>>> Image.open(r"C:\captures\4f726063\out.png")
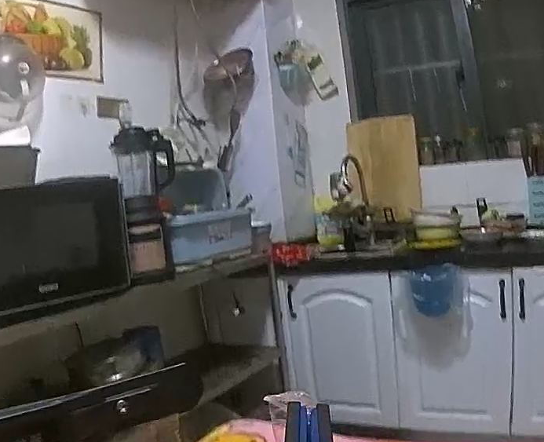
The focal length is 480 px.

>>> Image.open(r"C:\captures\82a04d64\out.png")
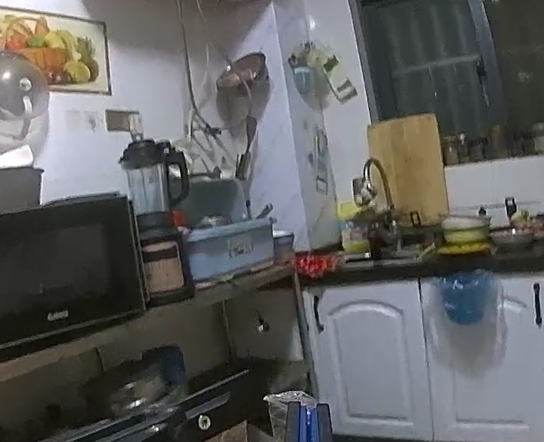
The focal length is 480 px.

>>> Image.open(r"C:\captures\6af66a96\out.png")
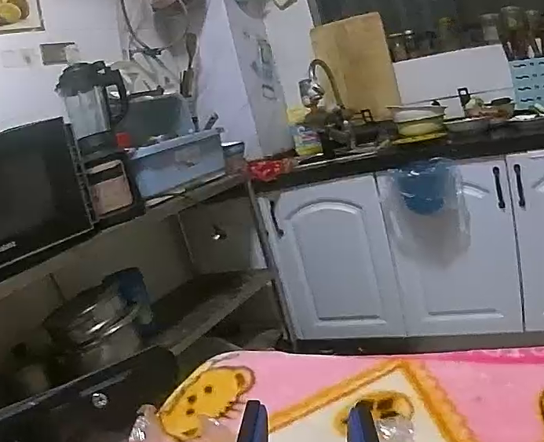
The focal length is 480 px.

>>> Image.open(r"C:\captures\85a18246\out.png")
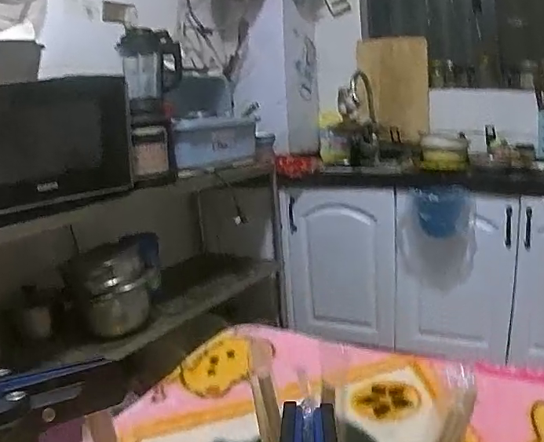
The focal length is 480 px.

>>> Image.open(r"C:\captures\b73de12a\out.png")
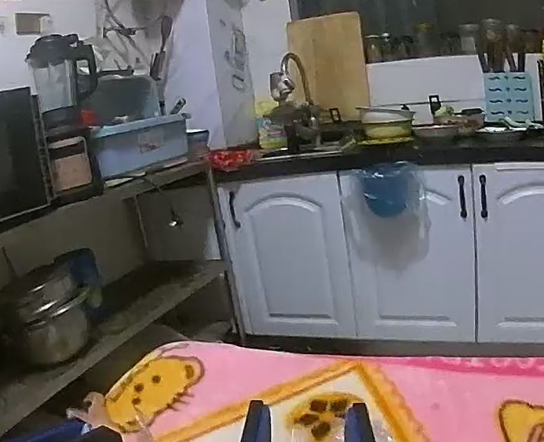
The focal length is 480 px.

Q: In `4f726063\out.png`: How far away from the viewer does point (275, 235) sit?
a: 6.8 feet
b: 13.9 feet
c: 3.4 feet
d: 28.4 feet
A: a
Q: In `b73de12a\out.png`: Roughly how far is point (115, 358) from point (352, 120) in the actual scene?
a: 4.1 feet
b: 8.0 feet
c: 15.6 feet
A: a
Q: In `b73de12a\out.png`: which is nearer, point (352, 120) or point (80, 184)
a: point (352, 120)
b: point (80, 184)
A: b
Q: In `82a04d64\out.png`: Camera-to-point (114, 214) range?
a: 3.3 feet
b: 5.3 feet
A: a
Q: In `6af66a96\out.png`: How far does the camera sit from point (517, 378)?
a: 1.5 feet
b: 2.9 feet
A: a
